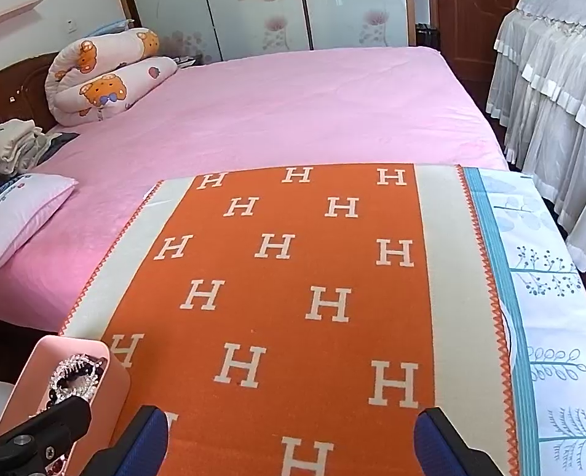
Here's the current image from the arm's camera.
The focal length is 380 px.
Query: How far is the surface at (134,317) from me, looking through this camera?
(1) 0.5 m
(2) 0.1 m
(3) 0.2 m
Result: (1) 0.5 m
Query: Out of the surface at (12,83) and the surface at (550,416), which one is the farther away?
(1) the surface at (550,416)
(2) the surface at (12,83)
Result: (2) the surface at (12,83)
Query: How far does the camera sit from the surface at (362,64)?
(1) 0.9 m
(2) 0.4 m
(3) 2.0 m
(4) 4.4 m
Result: (3) 2.0 m
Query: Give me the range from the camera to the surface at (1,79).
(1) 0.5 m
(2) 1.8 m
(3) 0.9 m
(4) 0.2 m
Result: (2) 1.8 m
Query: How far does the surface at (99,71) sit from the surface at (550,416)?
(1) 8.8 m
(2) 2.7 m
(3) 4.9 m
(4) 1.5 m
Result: (2) 2.7 m
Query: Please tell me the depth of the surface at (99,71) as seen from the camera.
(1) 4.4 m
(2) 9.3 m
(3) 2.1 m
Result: (3) 2.1 m
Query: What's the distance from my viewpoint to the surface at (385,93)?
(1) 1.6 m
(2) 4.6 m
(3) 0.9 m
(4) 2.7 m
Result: (1) 1.6 m
